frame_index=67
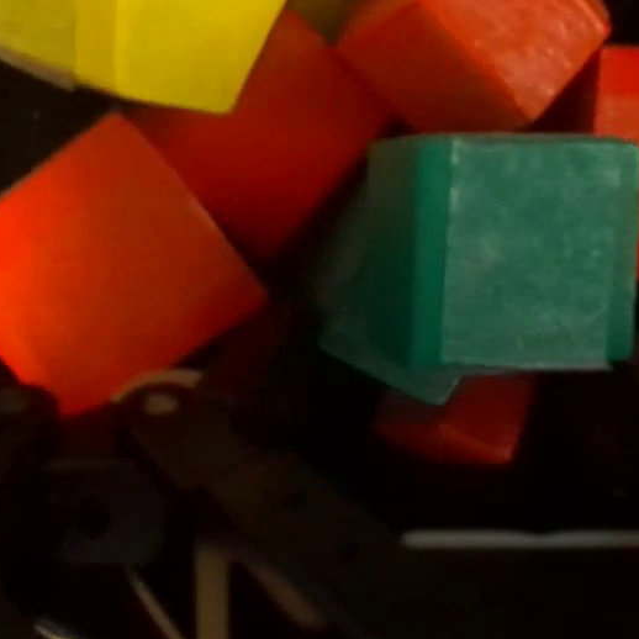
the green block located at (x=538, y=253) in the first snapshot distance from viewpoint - 11.9 cm
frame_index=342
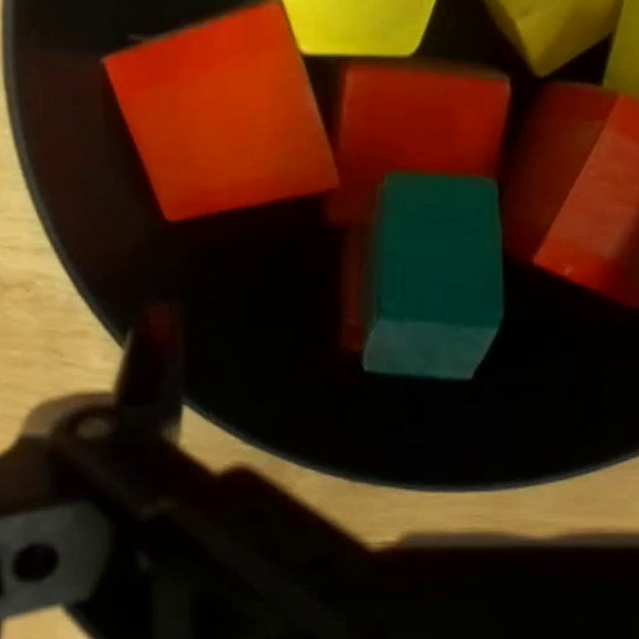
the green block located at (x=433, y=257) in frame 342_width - 2.5 cm
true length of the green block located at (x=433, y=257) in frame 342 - 4.2 cm
